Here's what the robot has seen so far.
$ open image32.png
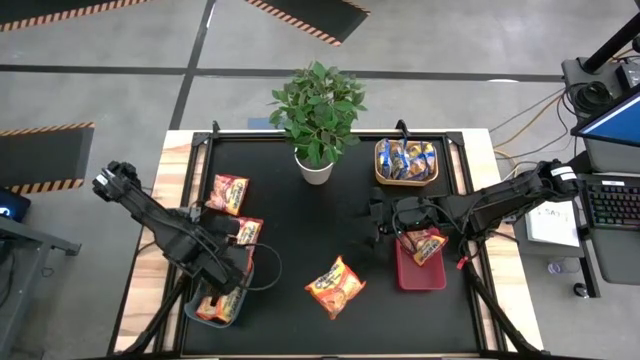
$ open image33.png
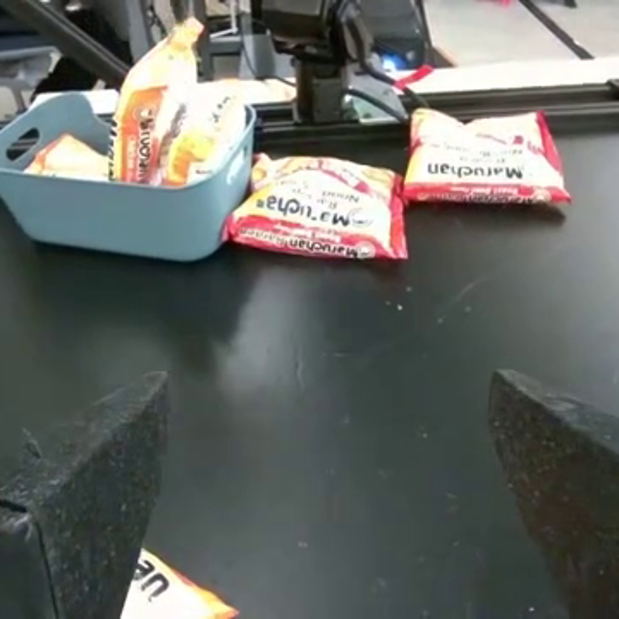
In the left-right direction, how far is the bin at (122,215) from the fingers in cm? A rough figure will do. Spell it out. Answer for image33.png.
left by thirteen centimetres
